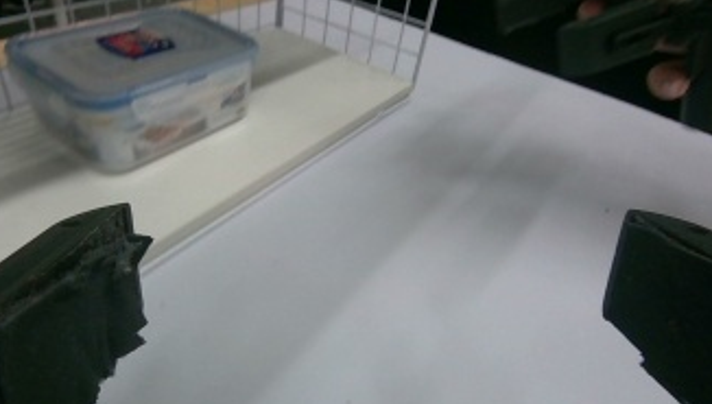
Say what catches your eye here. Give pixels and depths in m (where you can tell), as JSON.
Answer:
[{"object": "grey-blue lid", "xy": [136, 88], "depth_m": 0.233}, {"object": "white wire rack", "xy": [302, 99]}]

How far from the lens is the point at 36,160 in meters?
0.253

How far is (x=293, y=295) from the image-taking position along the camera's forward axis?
23.2cm

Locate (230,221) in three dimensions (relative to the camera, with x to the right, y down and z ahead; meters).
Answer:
(-0.071, 0.011, 0.265)

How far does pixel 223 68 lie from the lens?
27.5 cm

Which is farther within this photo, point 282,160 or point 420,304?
point 282,160

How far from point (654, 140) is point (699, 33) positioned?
25.2cm

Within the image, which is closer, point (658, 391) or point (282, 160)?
point (658, 391)

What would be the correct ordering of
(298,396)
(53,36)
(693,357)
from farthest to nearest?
(53,36)
(298,396)
(693,357)

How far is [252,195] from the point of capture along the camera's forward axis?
279 millimetres

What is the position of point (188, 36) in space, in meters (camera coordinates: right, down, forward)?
(-0.104, -0.103, 0.289)

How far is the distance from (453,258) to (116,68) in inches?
8.29

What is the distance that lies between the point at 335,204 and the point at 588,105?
0.315 meters

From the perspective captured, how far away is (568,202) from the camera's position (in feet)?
1.109

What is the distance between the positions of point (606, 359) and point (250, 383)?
0.560 ft

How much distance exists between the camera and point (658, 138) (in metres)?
0.445

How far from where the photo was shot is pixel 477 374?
0.216 meters

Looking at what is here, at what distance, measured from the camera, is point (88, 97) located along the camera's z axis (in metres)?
0.222
